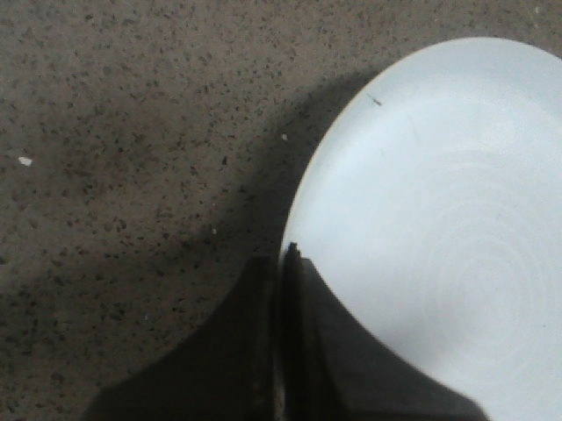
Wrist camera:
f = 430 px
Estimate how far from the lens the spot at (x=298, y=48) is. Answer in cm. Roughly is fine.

~19 cm

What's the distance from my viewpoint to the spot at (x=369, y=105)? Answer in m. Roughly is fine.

~0.16 m

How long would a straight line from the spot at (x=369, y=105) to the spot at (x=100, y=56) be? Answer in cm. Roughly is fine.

~10 cm

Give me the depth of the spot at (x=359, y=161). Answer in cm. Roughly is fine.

~16 cm

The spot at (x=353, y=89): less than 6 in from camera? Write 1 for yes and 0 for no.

0

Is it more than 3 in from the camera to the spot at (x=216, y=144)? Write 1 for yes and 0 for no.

1

